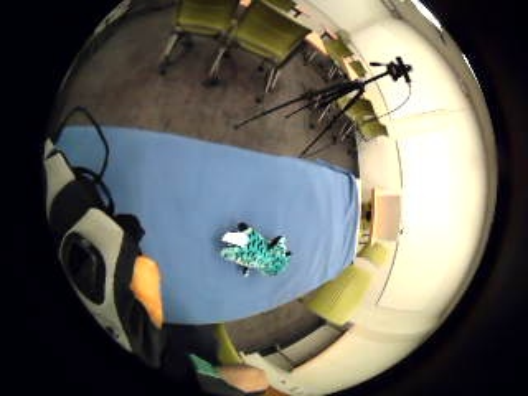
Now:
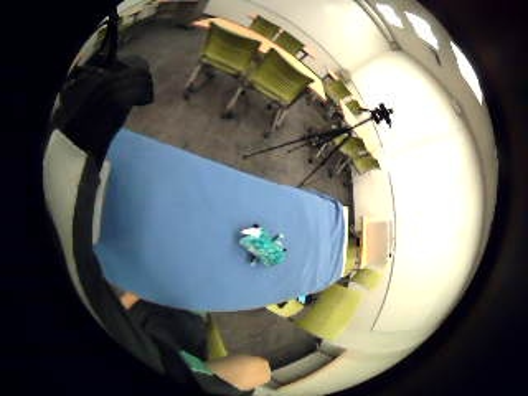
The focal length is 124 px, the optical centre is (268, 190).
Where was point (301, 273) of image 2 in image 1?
[310, 268]
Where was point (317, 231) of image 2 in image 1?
[330, 214]
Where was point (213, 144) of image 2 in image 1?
[197, 116]
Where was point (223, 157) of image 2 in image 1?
[210, 130]
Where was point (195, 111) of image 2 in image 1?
[174, 85]
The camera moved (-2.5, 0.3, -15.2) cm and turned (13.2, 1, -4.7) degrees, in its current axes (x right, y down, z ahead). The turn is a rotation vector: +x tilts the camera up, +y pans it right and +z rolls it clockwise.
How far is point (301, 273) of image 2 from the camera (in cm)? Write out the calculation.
Match in image 1: (310, 268)
Lens distortion: too large to triangulate
Depth: about 43.8 cm
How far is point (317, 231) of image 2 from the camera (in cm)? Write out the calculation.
Match in image 1: (330, 214)
Lens distortion: too large to triangulate
Depth: about 52.4 cm
